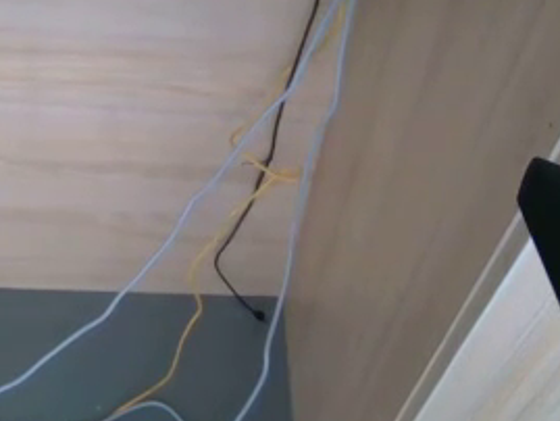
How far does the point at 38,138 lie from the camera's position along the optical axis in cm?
104.7

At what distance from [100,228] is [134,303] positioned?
18.2 cm

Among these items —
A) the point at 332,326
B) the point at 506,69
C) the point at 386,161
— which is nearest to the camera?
the point at 506,69

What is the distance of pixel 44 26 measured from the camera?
91.1 centimetres

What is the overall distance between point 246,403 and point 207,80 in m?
0.563

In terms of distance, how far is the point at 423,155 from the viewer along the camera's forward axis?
2.083ft

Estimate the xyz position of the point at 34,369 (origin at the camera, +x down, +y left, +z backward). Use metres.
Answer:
(0.279, 0.425, -1.200)

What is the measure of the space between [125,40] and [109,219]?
356 mm

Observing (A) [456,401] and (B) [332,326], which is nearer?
(A) [456,401]

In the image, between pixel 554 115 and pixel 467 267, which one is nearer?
pixel 554 115

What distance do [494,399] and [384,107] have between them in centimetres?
31.3

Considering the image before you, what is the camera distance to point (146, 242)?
48.42 inches

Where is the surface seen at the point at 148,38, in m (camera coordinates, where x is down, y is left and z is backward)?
(-0.231, 0.174, -0.934)

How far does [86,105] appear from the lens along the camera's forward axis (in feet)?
3.303

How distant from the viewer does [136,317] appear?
128.4 cm

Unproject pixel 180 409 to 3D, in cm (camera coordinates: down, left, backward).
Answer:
(33.9, 16.7, -119.1)

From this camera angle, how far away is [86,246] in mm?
1228

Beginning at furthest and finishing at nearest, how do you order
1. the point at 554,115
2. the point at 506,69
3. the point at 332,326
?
the point at 332,326, the point at 506,69, the point at 554,115

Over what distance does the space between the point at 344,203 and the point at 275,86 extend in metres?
0.209

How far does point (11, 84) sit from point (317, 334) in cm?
57.1

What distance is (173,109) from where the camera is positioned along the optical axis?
102.2 cm

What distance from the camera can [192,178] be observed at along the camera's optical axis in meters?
1.123
